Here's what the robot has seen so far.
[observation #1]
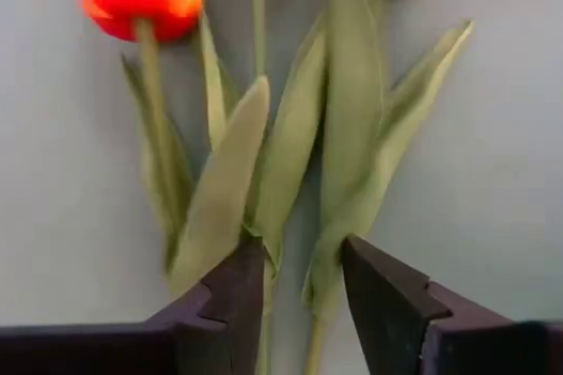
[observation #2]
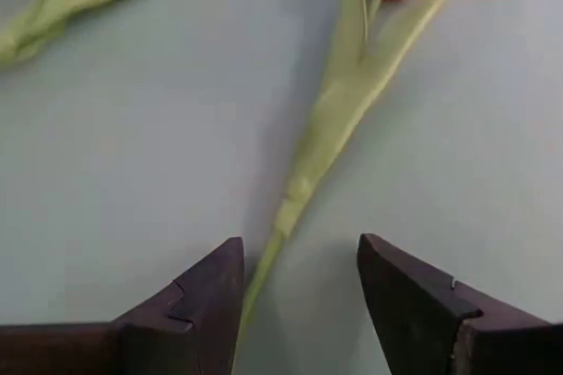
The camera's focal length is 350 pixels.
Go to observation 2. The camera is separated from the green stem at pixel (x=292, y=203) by 10.5 cm.
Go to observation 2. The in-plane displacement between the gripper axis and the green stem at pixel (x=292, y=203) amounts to 0.6 cm to the left and 1.6 cm up.
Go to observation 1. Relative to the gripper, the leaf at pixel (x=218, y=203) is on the left.
